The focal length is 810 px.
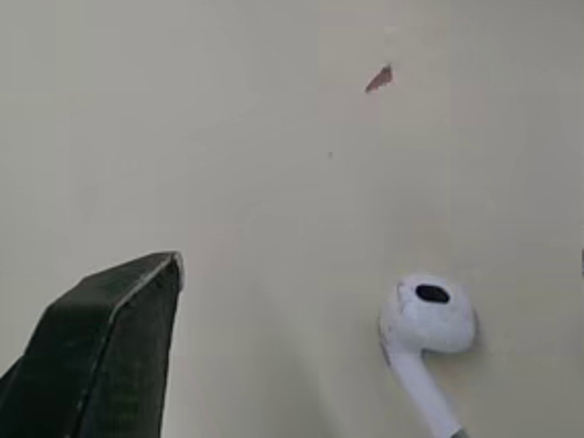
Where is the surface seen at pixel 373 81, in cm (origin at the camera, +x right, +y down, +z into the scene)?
(1.7, -3.0, 17.1)

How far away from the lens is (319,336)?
0.158 metres

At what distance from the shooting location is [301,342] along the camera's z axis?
6.19 inches

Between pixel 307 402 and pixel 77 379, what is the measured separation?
0.299 feet

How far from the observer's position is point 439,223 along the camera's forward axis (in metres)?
0.162

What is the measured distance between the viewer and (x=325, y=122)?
0.168 meters

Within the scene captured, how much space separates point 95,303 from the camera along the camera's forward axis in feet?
0.255

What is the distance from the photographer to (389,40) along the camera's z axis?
17.3 centimetres

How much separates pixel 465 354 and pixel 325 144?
51mm

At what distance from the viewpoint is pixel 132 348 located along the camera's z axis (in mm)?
81

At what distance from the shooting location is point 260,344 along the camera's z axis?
0.516ft

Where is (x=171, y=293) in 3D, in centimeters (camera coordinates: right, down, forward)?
(-1.6, 1.0, 10.9)

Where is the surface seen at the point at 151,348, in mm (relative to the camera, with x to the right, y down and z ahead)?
(-16, 14, 90)

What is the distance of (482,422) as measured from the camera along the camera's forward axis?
152 millimetres
